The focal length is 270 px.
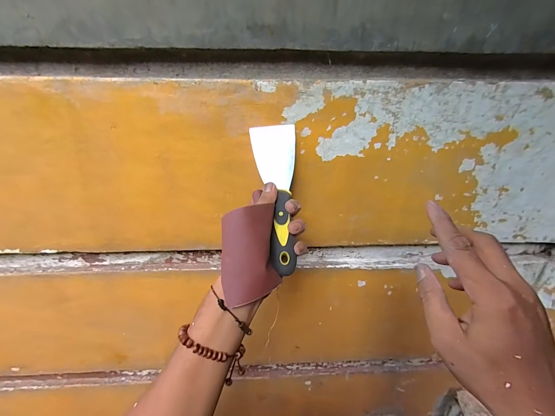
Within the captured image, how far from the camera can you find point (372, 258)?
1.645ft

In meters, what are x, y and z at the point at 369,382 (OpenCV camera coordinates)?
(0.210, 0.400, 0.621)

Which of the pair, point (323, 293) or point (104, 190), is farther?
point (323, 293)

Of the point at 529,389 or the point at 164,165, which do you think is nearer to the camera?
the point at 529,389

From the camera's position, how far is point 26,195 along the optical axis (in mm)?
399

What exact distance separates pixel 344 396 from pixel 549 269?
1.615 ft

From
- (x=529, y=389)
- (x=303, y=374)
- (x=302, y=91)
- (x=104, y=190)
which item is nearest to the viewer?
(x=529, y=389)

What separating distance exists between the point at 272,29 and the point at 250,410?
0.769m

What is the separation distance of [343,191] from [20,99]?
449mm

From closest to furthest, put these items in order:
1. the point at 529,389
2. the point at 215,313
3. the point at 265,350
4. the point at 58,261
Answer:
1. the point at 529,389
2. the point at 215,313
3. the point at 58,261
4. the point at 265,350

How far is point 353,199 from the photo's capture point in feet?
1.420

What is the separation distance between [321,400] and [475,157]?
61.6 cm

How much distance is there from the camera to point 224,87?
35.3cm

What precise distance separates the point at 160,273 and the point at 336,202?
33.0 centimetres

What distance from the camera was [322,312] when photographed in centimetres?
53.4

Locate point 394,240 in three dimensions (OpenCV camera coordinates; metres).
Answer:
(0.203, 0.057, 0.471)

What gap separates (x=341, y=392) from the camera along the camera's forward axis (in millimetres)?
630

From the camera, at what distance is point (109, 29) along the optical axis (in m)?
0.314

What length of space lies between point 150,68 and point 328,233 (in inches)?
13.73

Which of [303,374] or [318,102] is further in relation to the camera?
[303,374]

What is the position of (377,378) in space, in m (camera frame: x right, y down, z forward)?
(0.229, 0.389, 0.619)

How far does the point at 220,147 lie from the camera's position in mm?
386

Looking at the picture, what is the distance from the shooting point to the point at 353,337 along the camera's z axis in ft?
1.843
